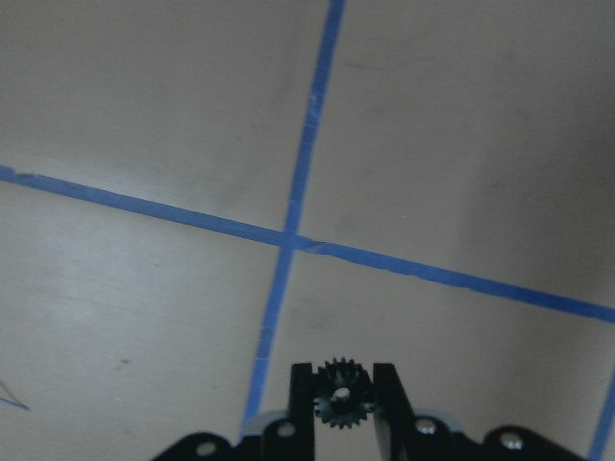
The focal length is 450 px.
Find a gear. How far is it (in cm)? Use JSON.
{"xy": [344, 399], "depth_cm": 15.3}
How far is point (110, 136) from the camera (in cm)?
29.7
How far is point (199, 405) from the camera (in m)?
0.316
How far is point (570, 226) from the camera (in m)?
0.292
